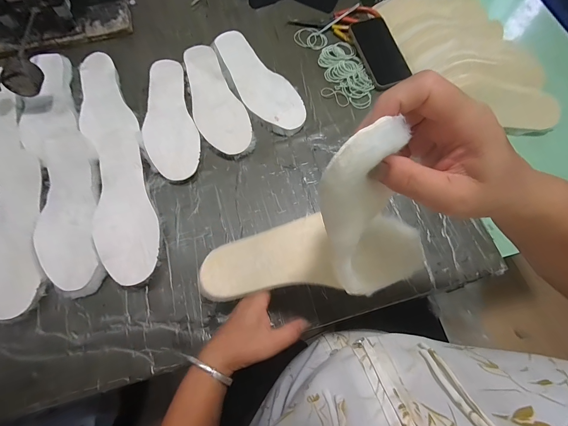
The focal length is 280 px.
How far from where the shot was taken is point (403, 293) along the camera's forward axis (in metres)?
0.411

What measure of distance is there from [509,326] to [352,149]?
4.451ft

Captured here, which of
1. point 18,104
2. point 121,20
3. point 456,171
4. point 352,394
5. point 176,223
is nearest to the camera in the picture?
point 456,171

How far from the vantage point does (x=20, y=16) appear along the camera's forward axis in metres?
0.569

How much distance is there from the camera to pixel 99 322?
40.2 cm

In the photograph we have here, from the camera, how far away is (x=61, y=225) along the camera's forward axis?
0.430m

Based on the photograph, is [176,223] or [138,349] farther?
[176,223]

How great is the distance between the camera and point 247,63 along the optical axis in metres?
0.557

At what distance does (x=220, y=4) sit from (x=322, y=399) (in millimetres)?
781

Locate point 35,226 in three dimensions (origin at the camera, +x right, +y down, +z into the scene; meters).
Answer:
(-0.385, 0.020, 0.435)

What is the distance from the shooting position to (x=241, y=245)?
0.349 metres

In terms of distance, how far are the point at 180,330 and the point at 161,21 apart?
2.157 ft

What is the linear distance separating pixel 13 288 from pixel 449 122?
1.828 feet

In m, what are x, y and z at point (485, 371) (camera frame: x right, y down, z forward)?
(0.153, 0.120, 0.213)

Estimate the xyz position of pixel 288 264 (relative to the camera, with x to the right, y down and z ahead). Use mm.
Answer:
(6, 59, 322)

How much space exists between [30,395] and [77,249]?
0.192 meters

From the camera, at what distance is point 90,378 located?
0.372 metres

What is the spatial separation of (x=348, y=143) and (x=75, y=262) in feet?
1.450

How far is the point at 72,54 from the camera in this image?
589 mm

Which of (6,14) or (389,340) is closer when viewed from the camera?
(389,340)

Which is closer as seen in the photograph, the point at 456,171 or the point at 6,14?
the point at 456,171

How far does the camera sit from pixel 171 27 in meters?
0.633

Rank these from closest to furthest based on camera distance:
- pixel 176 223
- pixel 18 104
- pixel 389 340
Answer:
pixel 389 340 → pixel 176 223 → pixel 18 104
